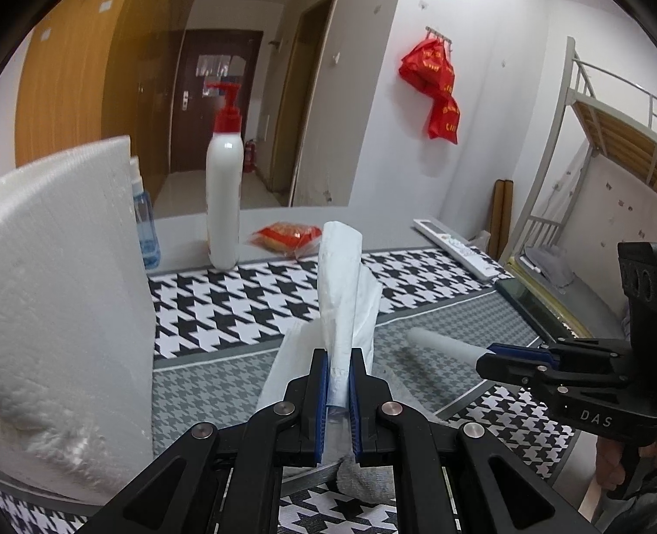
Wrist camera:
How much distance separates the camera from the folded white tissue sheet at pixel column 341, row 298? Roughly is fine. 0.13 metres
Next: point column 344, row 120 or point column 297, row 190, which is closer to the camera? point column 344, row 120
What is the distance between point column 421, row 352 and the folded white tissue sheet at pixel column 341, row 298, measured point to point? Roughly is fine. 0.15 metres
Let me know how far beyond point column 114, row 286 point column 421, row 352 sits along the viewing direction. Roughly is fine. 0.12 metres
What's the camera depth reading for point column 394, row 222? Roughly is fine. 0.50 metres
